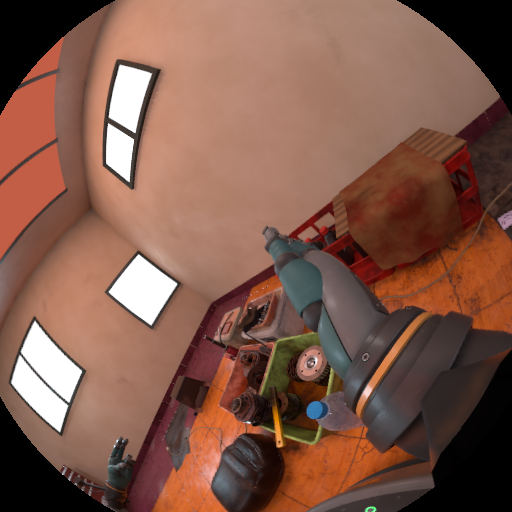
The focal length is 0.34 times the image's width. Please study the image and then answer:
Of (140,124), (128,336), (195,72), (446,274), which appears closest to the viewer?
(446,274)

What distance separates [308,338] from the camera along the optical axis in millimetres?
596

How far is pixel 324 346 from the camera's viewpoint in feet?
0.243

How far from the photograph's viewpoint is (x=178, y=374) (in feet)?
5.681

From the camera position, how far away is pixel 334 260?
0.113 metres

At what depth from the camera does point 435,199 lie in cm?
28.7

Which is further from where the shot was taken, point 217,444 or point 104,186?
point 104,186

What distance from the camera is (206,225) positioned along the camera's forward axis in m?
1.322

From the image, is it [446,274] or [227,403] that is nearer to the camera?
[446,274]

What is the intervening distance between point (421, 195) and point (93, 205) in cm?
333.2

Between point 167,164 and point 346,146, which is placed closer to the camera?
point 346,146

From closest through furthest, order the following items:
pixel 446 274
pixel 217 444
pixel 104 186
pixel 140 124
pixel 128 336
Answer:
pixel 446 274 < pixel 217 444 < pixel 140 124 < pixel 104 186 < pixel 128 336

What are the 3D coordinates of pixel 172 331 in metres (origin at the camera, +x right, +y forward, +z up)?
(-1.084, 1.966, -0.981)

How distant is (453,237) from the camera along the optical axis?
0.318 m

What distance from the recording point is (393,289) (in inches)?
19.39

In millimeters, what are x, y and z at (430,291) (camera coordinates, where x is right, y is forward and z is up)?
(547, 350, -111)

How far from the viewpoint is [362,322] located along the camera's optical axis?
6.5 centimetres

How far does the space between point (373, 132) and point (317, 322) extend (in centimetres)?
88.3

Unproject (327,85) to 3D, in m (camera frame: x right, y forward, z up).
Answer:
(0.303, 0.450, 0.724)

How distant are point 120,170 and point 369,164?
1893mm

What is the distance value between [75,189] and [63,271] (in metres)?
1.095

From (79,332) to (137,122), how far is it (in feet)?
7.621
